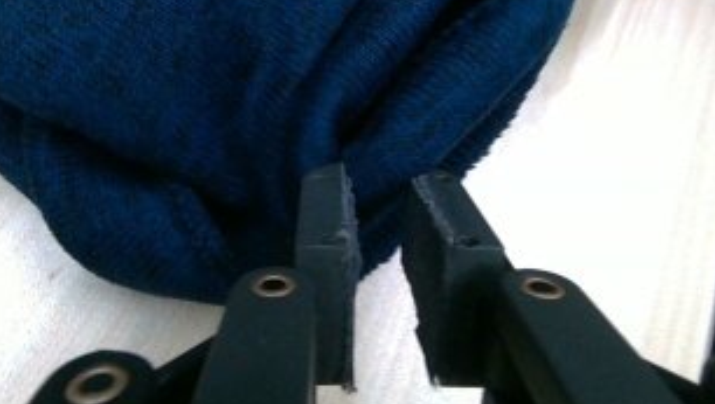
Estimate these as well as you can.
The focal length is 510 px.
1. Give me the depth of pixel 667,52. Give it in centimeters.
19.0cm.
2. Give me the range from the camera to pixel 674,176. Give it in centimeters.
17.5cm.
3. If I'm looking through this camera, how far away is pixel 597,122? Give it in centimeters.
17.4cm.
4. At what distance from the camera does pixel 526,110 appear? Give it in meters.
0.170m.
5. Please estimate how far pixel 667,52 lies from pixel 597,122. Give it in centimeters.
4.7cm.
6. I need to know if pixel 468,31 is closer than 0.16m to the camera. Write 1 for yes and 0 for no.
1
